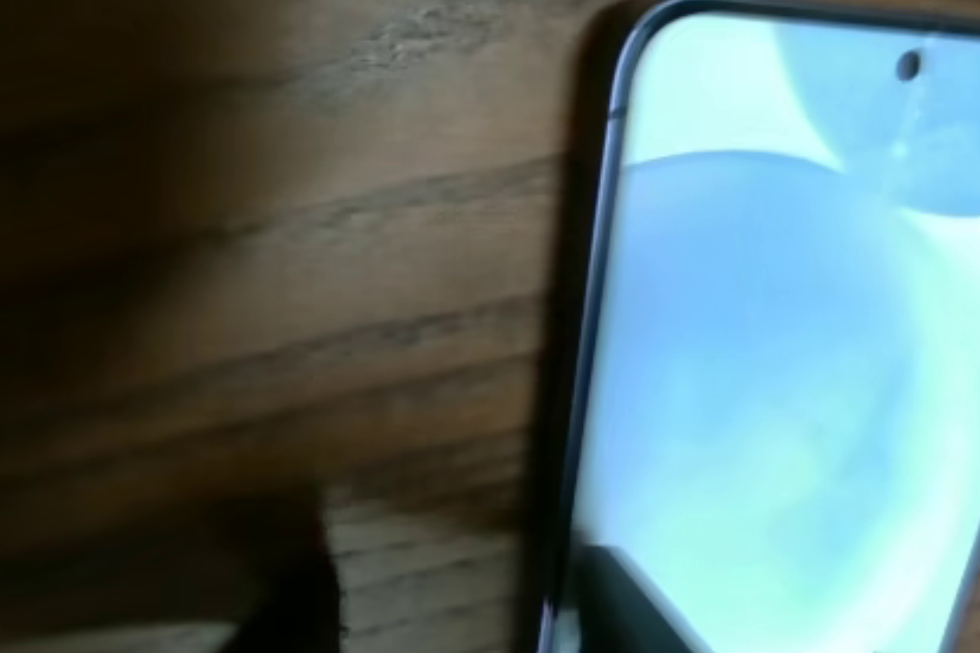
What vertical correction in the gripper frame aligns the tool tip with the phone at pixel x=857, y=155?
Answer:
up by 49 mm
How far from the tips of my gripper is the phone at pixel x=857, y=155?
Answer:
75 mm
